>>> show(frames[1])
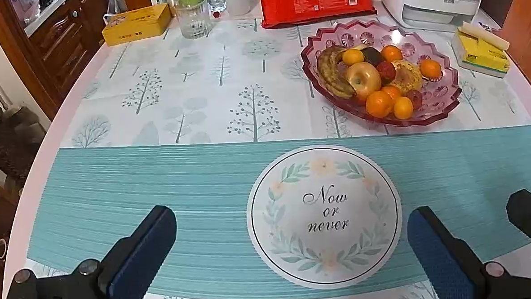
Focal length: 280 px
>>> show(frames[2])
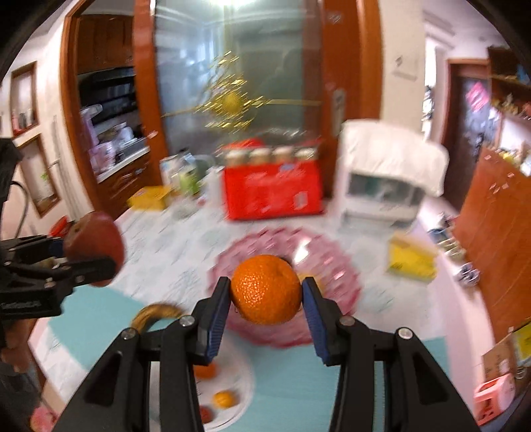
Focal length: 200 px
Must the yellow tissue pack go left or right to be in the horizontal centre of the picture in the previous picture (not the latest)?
Right

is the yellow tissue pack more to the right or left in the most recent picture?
Right

